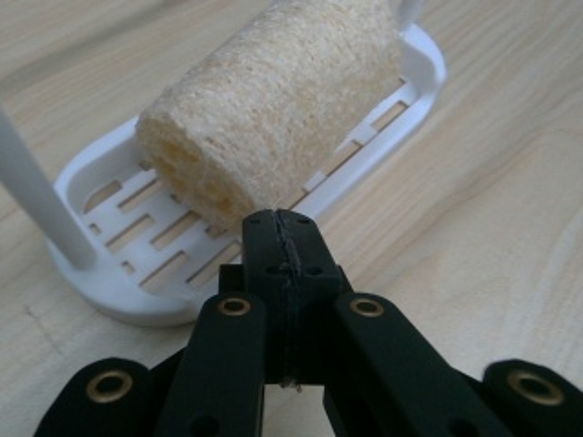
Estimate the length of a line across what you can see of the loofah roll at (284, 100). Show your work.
True span ≈ 4.5 cm
Edge pixels: (228, 40), (334, 152)
Apparent span = √((334 - 228)² + (152 - 40)²) = 154 px
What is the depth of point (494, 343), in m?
0.124
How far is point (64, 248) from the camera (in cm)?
9.8
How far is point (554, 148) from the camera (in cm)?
16.2
